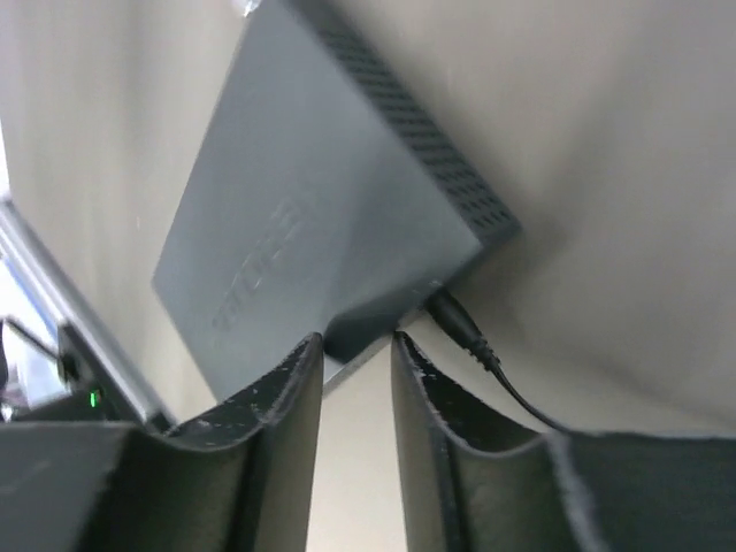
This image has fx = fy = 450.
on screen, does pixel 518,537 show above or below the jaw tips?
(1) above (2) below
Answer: (2)
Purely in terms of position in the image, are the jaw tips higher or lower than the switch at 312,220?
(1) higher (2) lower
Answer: (2)
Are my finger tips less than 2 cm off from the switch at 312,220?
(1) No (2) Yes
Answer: (1)
